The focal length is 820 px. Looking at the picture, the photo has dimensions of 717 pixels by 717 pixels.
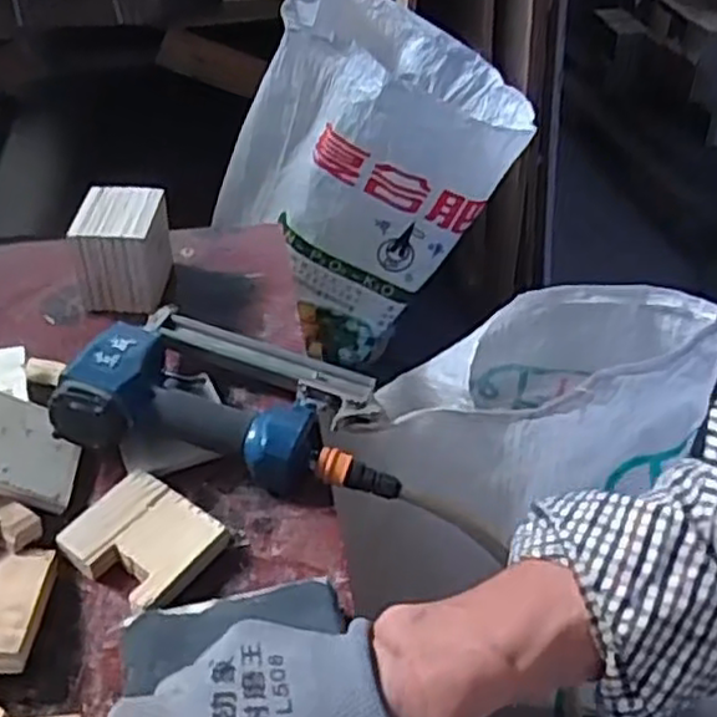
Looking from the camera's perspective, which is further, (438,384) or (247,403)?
(438,384)

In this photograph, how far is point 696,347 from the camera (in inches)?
30.18

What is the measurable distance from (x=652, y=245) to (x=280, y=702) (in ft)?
5.439

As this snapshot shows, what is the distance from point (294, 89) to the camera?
1164mm

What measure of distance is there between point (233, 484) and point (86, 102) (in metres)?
1.351

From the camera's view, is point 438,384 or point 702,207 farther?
point 702,207

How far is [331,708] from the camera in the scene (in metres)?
0.377

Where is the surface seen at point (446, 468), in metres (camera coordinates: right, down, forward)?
(0.072, 0.092, 0.719)

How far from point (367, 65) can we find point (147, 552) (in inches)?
29.29

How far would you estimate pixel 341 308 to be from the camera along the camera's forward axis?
51.74 inches

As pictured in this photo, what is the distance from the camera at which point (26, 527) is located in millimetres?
566

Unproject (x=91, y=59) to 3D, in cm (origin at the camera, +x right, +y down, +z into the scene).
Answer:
(-52.0, -58.3, 151.4)

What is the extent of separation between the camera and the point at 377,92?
3.534 feet

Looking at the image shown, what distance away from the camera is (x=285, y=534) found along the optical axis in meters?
0.609

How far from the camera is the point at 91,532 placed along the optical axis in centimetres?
57.7

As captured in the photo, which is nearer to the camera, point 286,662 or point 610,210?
point 286,662

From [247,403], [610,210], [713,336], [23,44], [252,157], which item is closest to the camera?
[247,403]

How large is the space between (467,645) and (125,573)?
0.279 m

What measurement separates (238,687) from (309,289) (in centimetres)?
94.7

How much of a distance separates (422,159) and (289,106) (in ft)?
0.717

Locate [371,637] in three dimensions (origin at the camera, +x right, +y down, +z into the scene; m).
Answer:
(0.005, 0.134, 0.415)

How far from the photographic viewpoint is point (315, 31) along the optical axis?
3.566ft

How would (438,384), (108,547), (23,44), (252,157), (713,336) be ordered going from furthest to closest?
(23,44)
(252,157)
(438,384)
(713,336)
(108,547)
